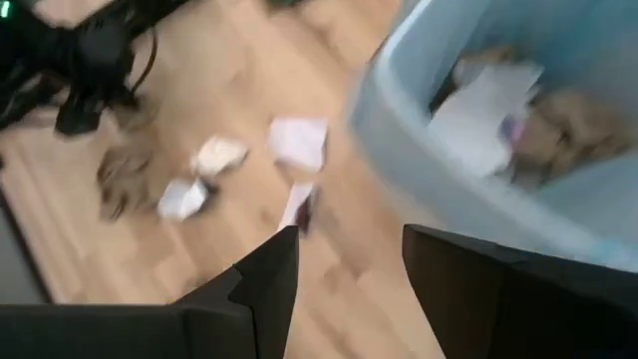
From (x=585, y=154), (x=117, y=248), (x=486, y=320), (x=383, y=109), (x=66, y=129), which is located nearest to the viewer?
(x=486, y=320)

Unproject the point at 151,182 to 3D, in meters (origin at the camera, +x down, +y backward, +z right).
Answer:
(0.001, -0.479, -0.254)

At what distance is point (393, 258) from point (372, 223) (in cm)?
5.3

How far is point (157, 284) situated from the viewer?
44.4 centimetres

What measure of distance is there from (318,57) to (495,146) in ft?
1.029

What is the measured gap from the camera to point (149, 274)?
449 mm

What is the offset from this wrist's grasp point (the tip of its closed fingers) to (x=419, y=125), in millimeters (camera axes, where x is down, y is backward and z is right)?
(-48, -58, 41)

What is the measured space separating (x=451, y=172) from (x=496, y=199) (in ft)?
0.085

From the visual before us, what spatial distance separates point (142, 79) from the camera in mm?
518

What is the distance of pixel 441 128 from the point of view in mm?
288

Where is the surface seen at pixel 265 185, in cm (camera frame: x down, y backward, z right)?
(0.6, -46.2, -7.9)

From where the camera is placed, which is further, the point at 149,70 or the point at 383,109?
the point at 149,70

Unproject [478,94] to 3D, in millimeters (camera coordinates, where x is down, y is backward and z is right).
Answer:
(-78, -283, 139)

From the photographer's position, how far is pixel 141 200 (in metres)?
0.459

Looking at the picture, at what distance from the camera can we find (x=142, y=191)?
1.527 ft

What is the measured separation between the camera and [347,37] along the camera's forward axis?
0.505 meters

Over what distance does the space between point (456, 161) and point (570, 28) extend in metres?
0.221

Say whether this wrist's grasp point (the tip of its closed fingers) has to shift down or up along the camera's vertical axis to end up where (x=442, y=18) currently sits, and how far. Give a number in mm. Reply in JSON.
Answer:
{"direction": "up", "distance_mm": 120}

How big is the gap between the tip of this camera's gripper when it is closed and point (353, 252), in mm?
331

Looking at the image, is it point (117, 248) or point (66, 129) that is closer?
point (66, 129)

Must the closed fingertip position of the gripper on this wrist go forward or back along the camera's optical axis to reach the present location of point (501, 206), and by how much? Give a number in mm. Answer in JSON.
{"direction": "forward", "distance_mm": 52}

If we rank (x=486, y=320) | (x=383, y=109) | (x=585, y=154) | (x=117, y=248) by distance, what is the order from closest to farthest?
(x=486, y=320) → (x=383, y=109) → (x=585, y=154) → (x=117, y=248)

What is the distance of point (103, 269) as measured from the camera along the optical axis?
45.7cm

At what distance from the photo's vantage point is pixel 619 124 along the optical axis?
26.1 centimetres

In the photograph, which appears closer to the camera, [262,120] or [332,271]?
[332,271]

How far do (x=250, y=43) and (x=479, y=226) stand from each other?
18.18 inches

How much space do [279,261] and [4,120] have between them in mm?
679
